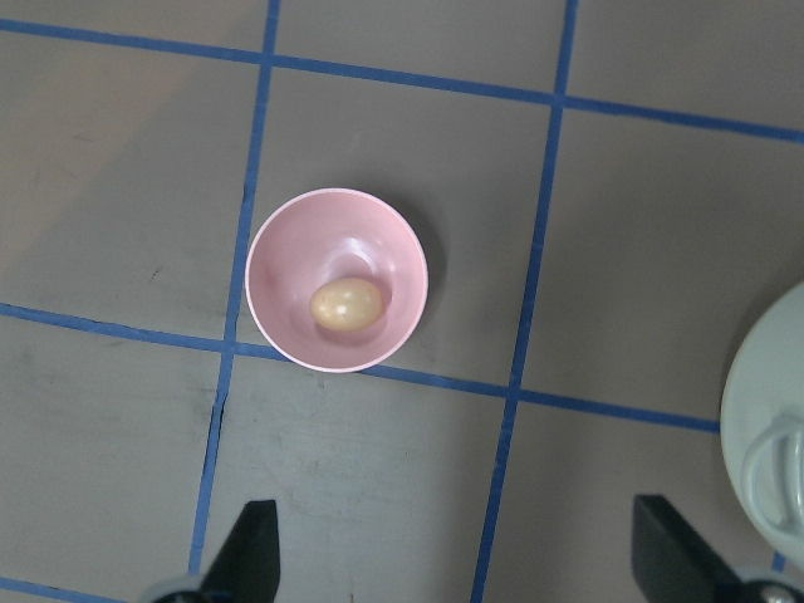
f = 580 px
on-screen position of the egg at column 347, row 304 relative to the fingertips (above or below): above
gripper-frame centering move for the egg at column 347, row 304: left 58 mm, up 26 mm
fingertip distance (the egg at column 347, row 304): 301 mm
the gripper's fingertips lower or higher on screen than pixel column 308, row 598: higher
